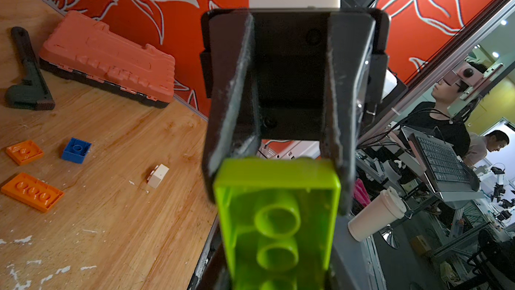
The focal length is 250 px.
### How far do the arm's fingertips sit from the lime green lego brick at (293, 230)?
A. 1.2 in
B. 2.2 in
A.

